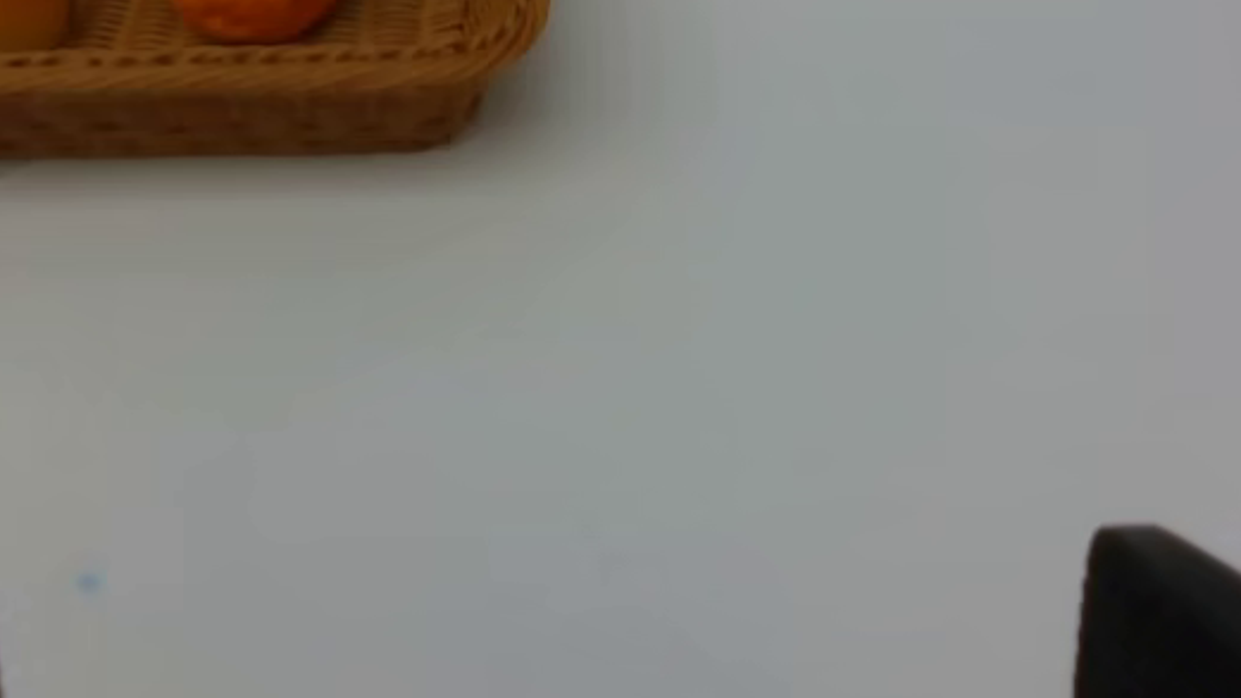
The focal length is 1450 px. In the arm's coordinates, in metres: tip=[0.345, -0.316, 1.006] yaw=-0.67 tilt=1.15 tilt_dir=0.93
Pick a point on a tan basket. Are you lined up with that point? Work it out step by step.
Tan basket: at (439, 89)
Where the gripper would land if lowered straight down: below the image
Gap right in the image ~ -0.021 m
Gap up in the image ~ 0.321 m
Image right, in the arm's axes = (cos(yaw), sin(yaw)) = (cos(-0.67), sin(-0.67)) = (0.784, -0.621)
Image up, in the arm's axes = (-sin(yaw), cos(yaw)) = (0.621, 0.784)
Move = gap right * image right + gap up * image up = -0.021 * (0.784, -0.621) + 0.321 * (0.621, 0.784) = (0.183, 0.265) m
New position = tip + move = (0.345, -0.316) + (0.183, 0.265) = (0.528, -0.051) m
Length of the move = sqrt(0.183**2 + 0.265**2) = 0.322 m
Lined up (within 0.02 m)? 0.322 >= 0.02, so no
